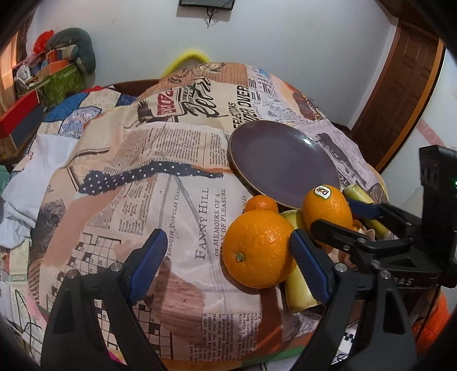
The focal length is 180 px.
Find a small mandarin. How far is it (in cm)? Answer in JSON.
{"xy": [261, 204], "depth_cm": 17.7}
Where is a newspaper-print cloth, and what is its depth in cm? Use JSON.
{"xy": [182, 159], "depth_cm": 22.5}
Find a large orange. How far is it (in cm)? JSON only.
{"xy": [258, 248], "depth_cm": 11.8}
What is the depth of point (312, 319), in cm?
12.1
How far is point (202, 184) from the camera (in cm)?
20.5
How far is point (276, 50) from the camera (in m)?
1.193
